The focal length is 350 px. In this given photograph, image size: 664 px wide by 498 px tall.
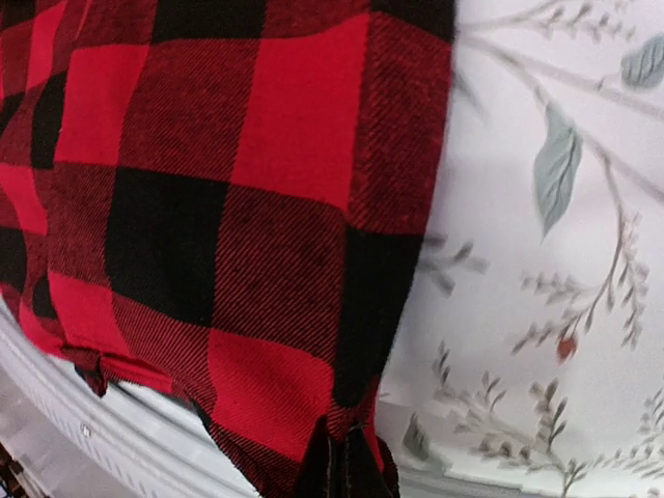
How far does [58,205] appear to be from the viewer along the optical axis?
0.098 m

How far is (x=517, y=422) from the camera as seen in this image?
88 mm

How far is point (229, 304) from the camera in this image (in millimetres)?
86

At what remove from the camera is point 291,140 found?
7.8 centimetres

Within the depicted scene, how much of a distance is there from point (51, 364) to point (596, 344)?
28.2cm

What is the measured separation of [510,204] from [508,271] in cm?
1.6

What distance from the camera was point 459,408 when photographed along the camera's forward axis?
0.305 feet

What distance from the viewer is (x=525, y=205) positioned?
75 mm

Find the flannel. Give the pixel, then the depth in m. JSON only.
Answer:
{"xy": [208, 206], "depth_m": 0.085}

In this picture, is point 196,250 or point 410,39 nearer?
point 410,39

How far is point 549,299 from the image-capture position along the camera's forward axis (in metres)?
0.078

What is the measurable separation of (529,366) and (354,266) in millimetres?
58

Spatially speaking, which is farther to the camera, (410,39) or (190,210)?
(190,210)

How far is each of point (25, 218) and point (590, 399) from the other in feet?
0.758

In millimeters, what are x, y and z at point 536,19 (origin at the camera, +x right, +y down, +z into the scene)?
(48, -54, 62)

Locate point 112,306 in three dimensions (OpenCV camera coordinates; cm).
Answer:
(-7.1, 1.9, 9.7)

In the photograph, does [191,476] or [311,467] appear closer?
[311,467]

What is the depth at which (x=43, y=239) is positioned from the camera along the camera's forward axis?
119 millimetres
